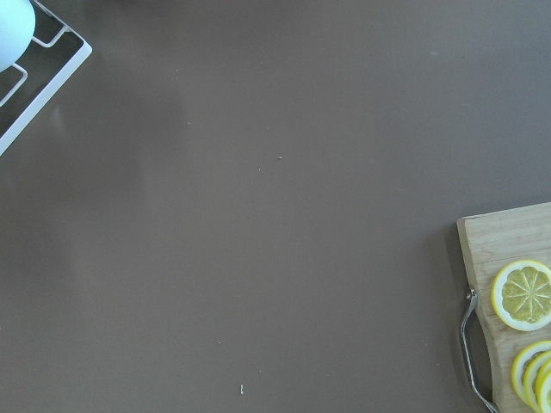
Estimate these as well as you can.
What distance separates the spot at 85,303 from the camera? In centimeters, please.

35.5 cm.

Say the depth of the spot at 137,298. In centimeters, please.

Maybe 35.5 cm.

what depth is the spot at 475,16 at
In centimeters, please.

37.8 cm, roughly.

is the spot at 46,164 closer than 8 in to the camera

No

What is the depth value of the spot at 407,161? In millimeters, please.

366 mm.

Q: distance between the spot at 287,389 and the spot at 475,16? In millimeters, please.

Somewhere around 385 mm.

